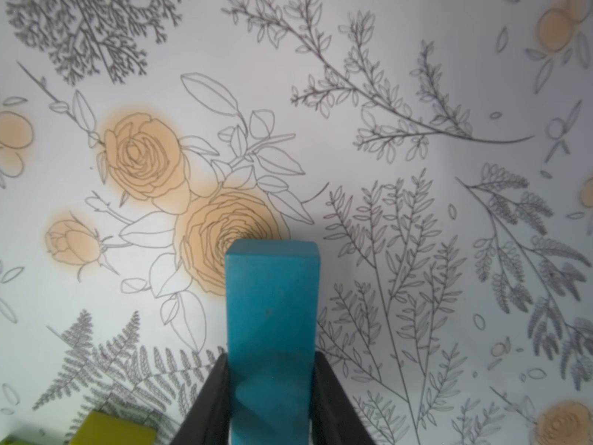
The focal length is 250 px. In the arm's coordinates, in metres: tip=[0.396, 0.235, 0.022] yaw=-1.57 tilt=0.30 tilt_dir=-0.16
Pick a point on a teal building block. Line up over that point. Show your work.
Teal building block: pixel (271, 308)
Spot straight below the gripper: (268, 366)
Gap right in the image ≈ 0.000 m
Gap up in the image ≈ 0.028 m
Image right, in the arm's axes = (cos(yaw), sin(yaw)) = (cos(-1.57), sin(-1.57)) = (0.001, -1.000)
Image up, in the arm's axes = (-sin(yaw), cos(yaw)) = (1.000, 0.001)
Move = gap right × image right + gap up × image up = 0.000 × (0.001, -1.000) + 0.028 × (1.000, 0.001) = (0.028, 0.000) m
Goal = tip + move = (0.396, 0.235) + (0.028, 0.000) = (0.424, 0.235) m
Length of the move = √(0.028² + 0.000²) = 0.028 m
Lined up before the move (within 0.02 m)? 0.028 ≥ 0.02, so no
